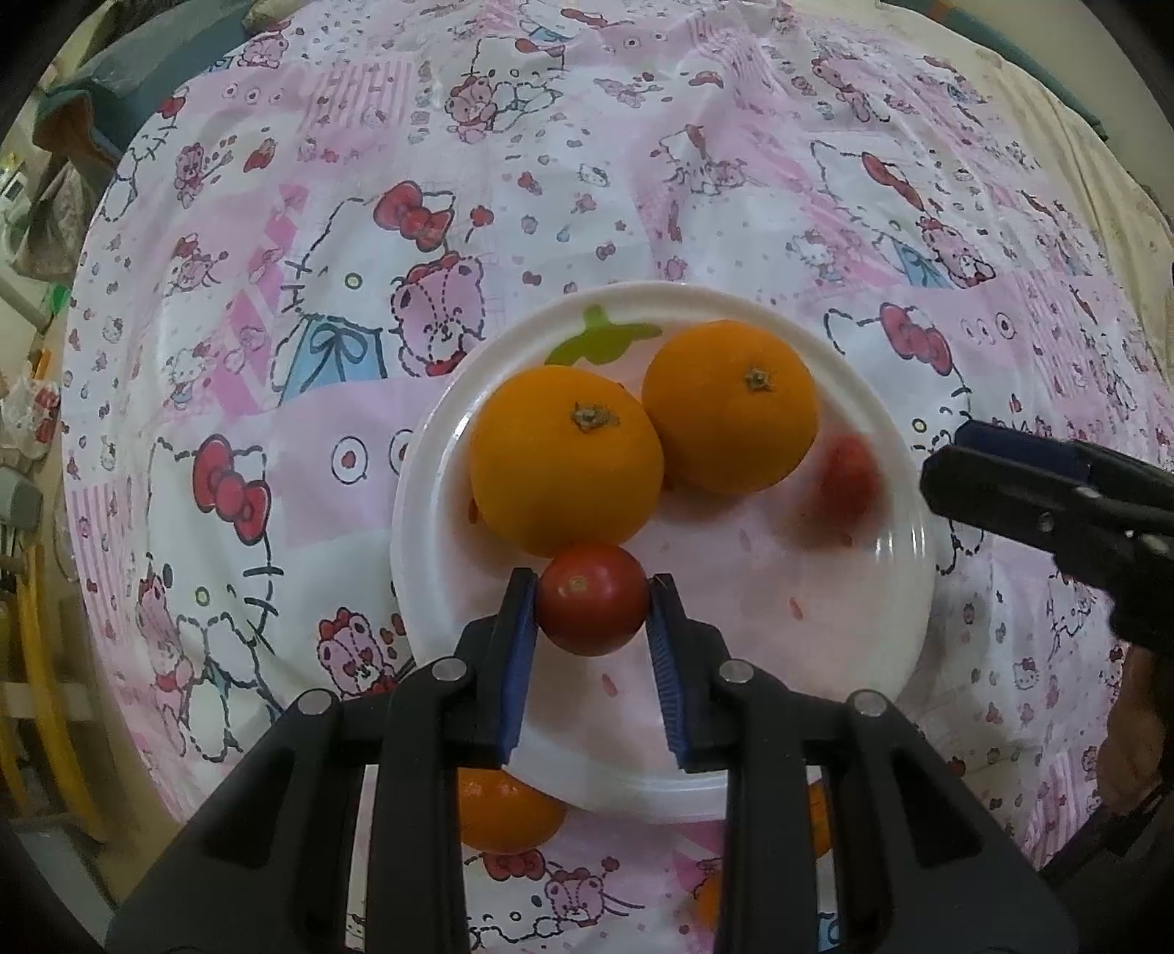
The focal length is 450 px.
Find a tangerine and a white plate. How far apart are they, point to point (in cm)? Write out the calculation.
Tangerine: pixel (731, 402), depth ≈ 13.0 cm
White plate: pixel (833, 617), depth ≈ 15.0 cm
Offset in the image plane ≈ 9.3 cm
Depth offset = 15.0 - 13.0 = 2.0 cm
Distance = √(offset in the image plane² + depth offset²) = √(9.3² + 2.0²) = 9.5 cm
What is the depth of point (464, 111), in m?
0.231
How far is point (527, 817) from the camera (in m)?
0.103
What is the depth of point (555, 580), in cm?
10.7
